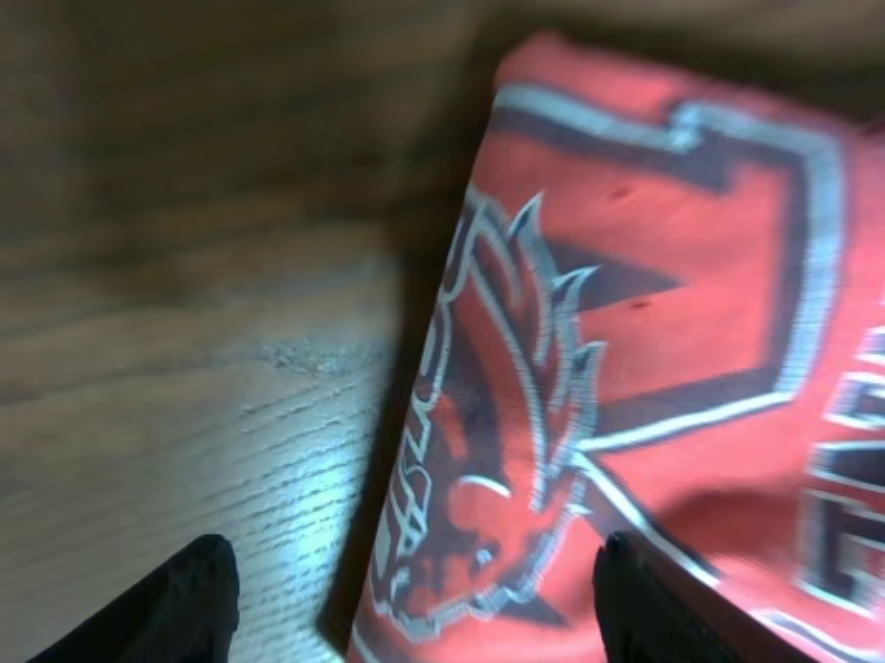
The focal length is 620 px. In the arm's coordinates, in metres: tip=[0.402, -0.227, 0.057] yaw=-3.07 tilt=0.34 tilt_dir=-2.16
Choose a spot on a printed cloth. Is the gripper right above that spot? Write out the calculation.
Printed cloth: pixel (702, 345)
Spot straight below the gripper: (361, 433)
Offset right in the picture ~ 0.062 m
Offset up in the picture ~ 0.029 m
Picture right, in the arm's axes = (cos(yaw), sin(yaw)) = (cos(-3.07), sin(-3.07)) = (-0.997, -0.072)
Picture up, in the arm's axes = (-sin(yaw), cos(yaw)) = (0.072, -0.997)
Move = offset right * picture right + offset up * picture up = 0.062 * (-0.997, -0.072) + 0.029 * (0.072, -0.997) = (-0.060, -0.033) m
Target = tip + move = (0.402, -0.227) + (-0.060, -0.033) = (0.342, -0.260) m
Length of the move = sqrt((-0.060)**2 + (-0.033)**2) = 0.068 m
Lined up (within 0.02 m)? 0.068 >= 0.02, so no
